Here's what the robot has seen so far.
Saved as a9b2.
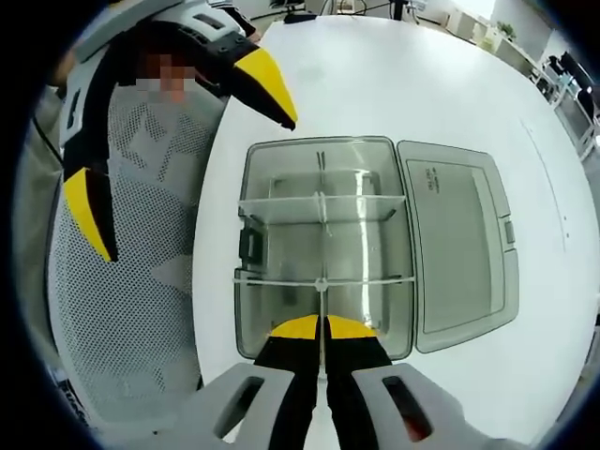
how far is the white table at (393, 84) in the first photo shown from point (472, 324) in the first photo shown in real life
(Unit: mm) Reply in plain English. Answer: The distance from point (472, 324) in the first photo shown to the white table at (393, 84) in the first photo shown is 307 mm.
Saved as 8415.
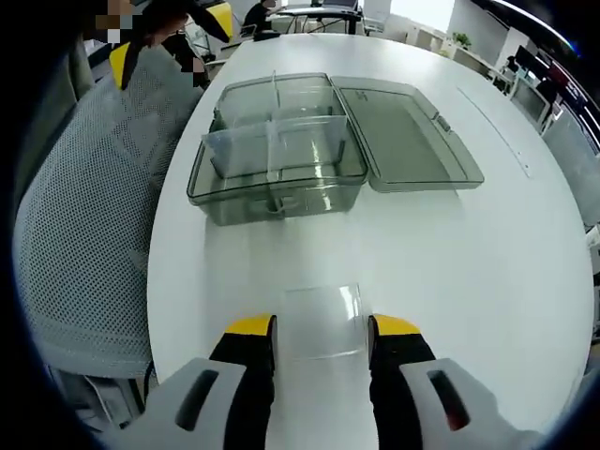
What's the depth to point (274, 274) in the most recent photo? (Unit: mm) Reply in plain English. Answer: Point (274, 274) in the most recent photo sits 135 mm from the camera.
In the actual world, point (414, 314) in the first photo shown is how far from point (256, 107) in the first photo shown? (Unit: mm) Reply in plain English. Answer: The actual distance between point (414, 314) in the first photo shown and point (256, 107) in the first photo shown is close to 160 mm.
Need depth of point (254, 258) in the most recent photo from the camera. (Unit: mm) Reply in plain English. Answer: The range from the camera to point (254, 258) in the most recent photo is 139 mm.
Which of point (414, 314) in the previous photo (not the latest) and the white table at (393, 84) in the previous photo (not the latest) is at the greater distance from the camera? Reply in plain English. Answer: Looking at point (414, 314) in the previous photo (not the latest) and the white table at (393, 84) in the previous photo (not the latest), the one further back is the white table at (393, 84) in the previous photo (not the latest).
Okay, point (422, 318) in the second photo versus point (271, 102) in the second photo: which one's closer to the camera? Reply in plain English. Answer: In the comparison between point (422, 318) in the second photo and point (271, 102) in the second photo, the closer to the camera is point (422, 318) in the second photo.
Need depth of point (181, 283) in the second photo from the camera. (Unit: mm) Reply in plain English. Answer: The depth of point (181, 283) in the second photo is 129 mm.
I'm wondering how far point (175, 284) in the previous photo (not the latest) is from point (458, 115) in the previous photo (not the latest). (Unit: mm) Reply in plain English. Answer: Going straight from point (458, 115) in the previous photo (not the latest) to point (175, 284) in the previous photo (not the latest) covers 429 mm.
